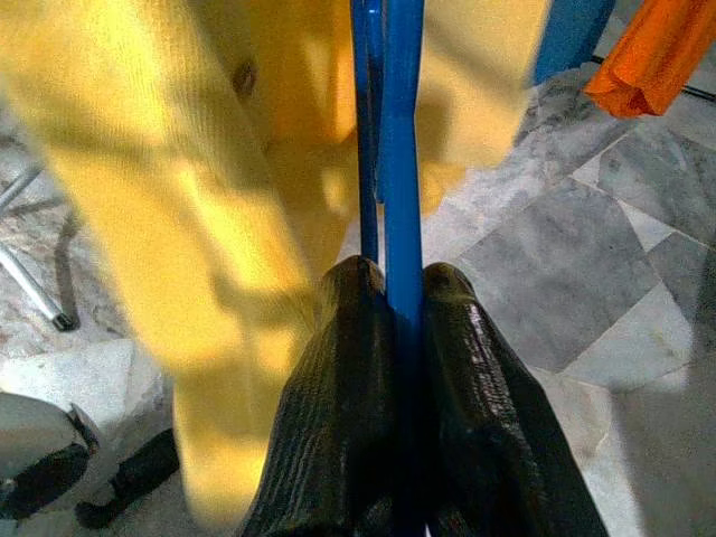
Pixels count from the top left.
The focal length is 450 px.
Please tell me the depth of point (591, 275) as seen from the camera. Measure in inches. 35in
What is the depth value of point (26, 207) in inches? 40in
the depth at point (64, 251) in inches? 37in
For this image, determine the depth of point (47, 291). Measure in inches. 35in
Which one is less deep in the scene, point (88, 336) or point (452, 486)? point (452, 486)
How long would a straight line from point (88, 336) to point (26, 207) be in inches? 15in
